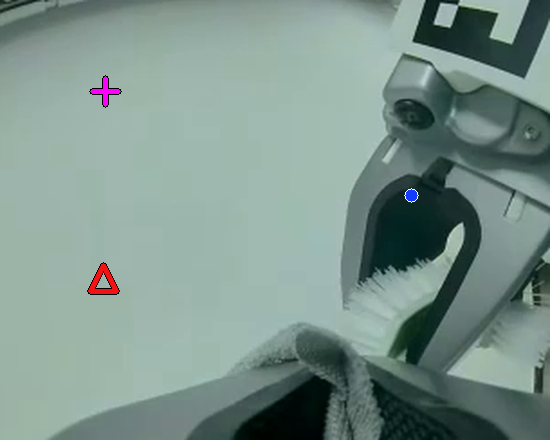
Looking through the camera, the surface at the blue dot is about 5 inches away.
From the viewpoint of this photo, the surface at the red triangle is 20 inches away.
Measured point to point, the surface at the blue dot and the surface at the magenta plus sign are 37 inches apart.
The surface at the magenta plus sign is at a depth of 30 inches.
